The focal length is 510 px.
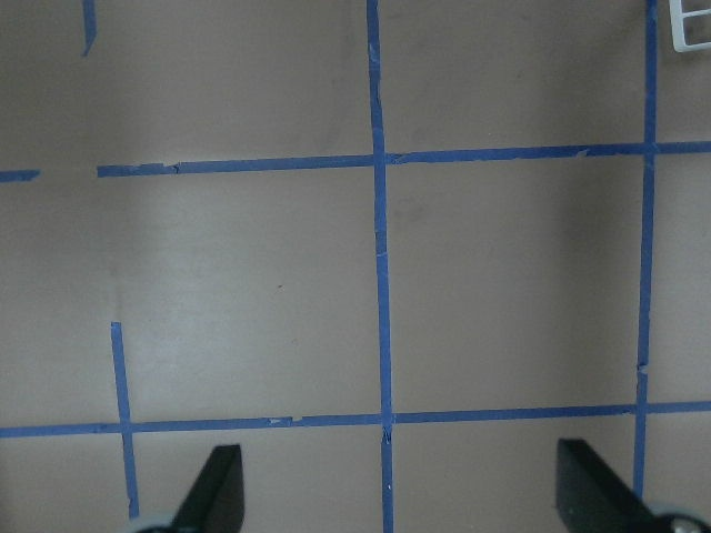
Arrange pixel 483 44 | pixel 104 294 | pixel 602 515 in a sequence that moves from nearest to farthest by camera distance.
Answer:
pixel 602 515 → pixel 483 44 → pixel 104 294

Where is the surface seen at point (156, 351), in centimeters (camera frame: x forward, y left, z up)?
(47.5, 19.0, -8.2)

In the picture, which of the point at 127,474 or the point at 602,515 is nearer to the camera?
the point at 602,515

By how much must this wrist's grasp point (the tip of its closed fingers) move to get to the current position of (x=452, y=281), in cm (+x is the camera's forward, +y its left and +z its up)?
(30.6, -7.1, 4.3)

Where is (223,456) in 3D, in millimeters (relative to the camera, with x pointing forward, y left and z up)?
(135, 36, -51)

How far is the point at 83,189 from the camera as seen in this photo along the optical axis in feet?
1.494

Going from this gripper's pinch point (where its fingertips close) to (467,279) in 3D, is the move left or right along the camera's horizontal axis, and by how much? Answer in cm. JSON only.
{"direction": "right", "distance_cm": 8.4}

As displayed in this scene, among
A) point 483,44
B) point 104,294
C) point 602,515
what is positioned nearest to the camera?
point 602,515

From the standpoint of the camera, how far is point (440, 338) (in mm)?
472

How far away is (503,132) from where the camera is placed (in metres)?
0.448

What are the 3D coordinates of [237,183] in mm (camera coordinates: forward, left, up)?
(455, 110, 70)

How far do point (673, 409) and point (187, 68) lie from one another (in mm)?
540

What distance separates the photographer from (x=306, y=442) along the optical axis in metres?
0.486

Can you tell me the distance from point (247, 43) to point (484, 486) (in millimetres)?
460

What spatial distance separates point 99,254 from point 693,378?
0.558m

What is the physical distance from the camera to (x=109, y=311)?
1.541 feet

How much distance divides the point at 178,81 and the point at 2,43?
6.12 inches

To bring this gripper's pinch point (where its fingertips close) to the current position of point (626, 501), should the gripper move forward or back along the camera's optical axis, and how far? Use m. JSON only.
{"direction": "back", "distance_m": 0.048}

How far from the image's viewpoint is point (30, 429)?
0.484 metres

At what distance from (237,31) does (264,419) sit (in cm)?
34.8

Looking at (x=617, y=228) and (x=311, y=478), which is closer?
(x=617, y=228)

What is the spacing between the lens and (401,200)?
17.95 inches

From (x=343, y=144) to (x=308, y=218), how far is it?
0.235 ft

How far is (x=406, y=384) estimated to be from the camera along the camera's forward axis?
1.569ft

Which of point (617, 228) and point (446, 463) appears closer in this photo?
point (617, 228)

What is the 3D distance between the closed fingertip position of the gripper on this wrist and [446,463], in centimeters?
36.0

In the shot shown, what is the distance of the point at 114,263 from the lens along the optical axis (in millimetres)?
464
